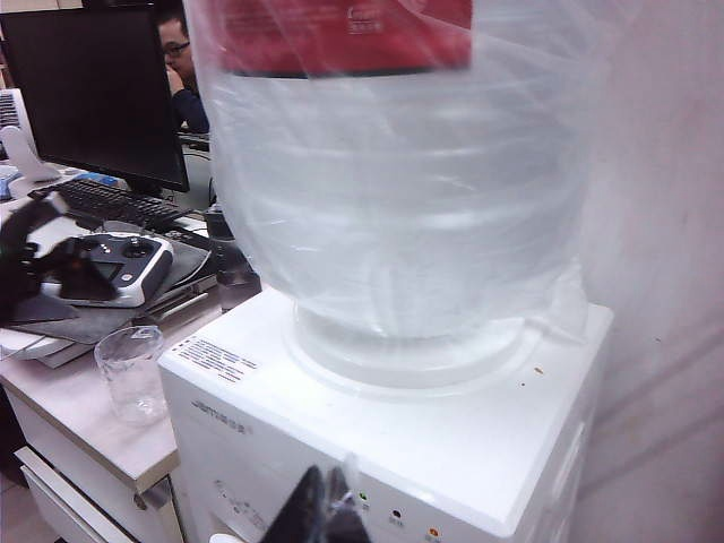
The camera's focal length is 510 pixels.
(1) Farther one, the spot at (471, 457) or the spot at (74, 448)?
Solution: the spot at (74, 448)
(2) Is the spot at (330, 100) farther from the camera than the spot at (103, 296), or is it the other way around?
Solution: the spot at (103, 296)
(3) What's the length of the vector from the spot at (630, 396) to the spot at (175, 131)? Measure in cm.
Solution: 86 cm
(4) need distance the spot at (561, 272) to the spot at (471, 457)
Measure in cm.
Solution: 14 cm
